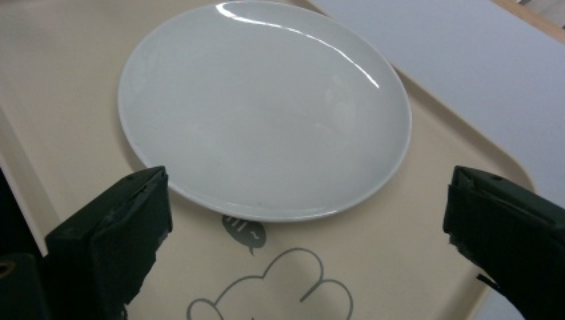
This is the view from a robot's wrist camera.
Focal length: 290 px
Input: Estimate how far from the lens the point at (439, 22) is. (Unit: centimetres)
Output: 32.7 centimeters, roughly.
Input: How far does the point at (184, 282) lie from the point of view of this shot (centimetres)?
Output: I'd estimate 14.8 centimeters.
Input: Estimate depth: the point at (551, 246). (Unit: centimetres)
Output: I'd say 6.0 centimeters.
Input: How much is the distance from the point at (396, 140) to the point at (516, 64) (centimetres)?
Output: Straight line: 22.0 centimeters.
